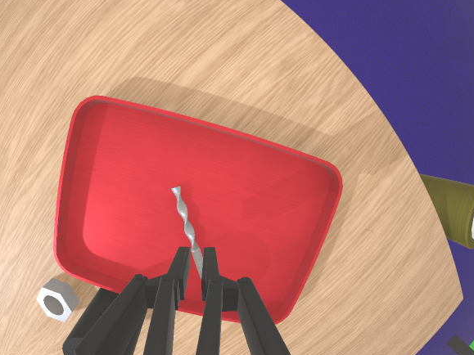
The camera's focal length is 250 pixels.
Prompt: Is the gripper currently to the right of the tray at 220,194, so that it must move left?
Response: No.

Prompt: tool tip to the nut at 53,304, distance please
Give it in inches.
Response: 7.1 inches.

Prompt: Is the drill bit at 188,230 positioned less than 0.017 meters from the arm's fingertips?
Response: No.

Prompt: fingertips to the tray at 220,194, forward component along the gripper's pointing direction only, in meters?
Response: 0.034 meters.

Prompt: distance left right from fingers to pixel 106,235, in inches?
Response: Left: 3.2 inches.

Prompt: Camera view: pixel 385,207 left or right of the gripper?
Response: Right.

